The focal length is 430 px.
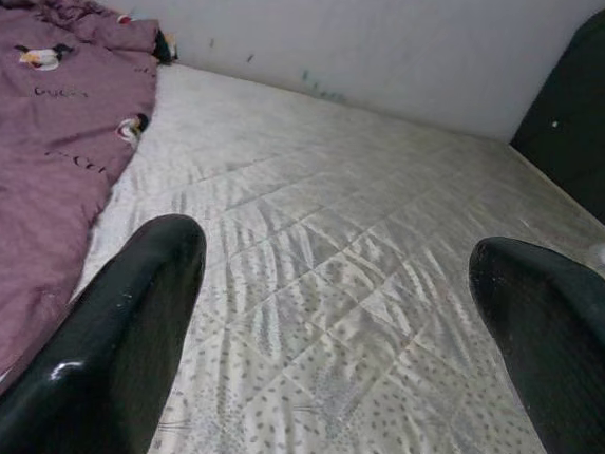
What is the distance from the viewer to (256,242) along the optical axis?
0.715 m

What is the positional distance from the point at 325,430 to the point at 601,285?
46.9 cm

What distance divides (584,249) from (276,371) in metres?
0.949

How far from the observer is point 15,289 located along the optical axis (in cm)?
48.6

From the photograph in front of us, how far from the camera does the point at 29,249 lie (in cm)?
53.9

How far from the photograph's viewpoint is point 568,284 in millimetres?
72

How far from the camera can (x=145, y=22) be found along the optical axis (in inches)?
45.55

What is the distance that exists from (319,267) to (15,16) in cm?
98.3

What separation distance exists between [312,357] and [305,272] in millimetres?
161

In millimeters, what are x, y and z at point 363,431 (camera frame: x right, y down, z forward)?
(71, 235, 496)

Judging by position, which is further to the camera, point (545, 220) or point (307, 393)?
point (545, 220)

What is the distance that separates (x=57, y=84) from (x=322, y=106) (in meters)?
0.751

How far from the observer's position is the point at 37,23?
3.450 feet

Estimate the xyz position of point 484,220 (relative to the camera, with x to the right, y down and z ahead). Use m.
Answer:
(0.446, -0.017, 1.040)

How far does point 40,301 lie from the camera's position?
0.483 meters

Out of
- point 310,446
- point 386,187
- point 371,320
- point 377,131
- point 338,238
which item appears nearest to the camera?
point 310,446

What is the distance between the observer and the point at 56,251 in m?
0.550

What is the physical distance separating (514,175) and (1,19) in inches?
58.56

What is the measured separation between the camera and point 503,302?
0.291ft

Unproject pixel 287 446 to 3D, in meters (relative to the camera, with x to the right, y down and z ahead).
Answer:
(-0.016, 0.233, 0.460)

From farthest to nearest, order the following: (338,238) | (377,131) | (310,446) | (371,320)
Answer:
1. (377,131)
2. (338,238)
3. (371,320)
4. (310,446)

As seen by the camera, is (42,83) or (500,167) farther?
(500,167)

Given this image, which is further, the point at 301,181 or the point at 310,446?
the point at 301,181
